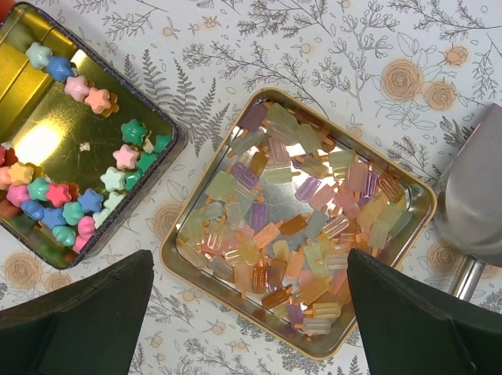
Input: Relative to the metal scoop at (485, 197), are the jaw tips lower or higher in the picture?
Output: lower
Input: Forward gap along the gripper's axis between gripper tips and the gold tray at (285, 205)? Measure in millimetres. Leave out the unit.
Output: 143
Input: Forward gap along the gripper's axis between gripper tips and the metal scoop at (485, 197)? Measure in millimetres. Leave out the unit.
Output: 146
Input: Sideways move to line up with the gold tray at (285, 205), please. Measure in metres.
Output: right 0.032
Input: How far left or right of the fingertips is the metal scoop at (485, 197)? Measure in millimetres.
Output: right 227
